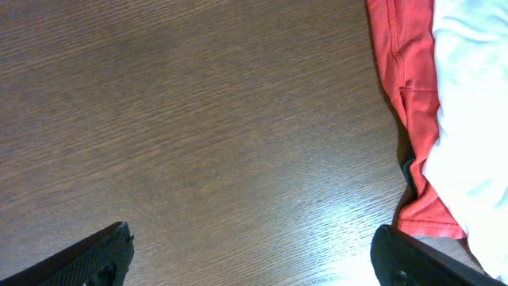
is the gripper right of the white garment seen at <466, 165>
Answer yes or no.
No
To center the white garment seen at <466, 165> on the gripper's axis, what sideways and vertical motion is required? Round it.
19 centimetres to the right, then 4 centimetres down
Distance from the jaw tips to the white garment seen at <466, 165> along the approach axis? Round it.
13 centimetres
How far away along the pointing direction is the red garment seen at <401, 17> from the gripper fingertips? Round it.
18 centimetres
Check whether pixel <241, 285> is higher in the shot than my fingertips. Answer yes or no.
No
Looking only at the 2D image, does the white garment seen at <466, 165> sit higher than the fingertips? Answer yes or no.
Yes
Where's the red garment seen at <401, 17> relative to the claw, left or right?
Right
